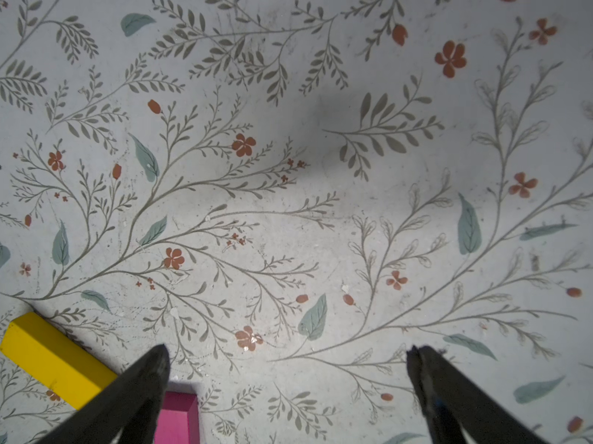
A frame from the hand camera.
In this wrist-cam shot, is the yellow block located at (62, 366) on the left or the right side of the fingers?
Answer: Left.
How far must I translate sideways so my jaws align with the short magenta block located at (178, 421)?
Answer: Left by 8.5 cm.
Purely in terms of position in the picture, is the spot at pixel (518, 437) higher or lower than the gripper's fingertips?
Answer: Lower.
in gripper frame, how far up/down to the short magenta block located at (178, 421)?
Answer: Down by 11.4 cm.
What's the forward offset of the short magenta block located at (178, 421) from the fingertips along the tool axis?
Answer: 3.6 cm.
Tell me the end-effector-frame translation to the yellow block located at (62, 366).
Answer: Left by 17.2 cm, down by 8.5 cm, forward by 5.4 cm.
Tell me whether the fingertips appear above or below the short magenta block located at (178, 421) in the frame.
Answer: Above.
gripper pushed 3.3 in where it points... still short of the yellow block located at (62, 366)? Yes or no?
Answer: No.
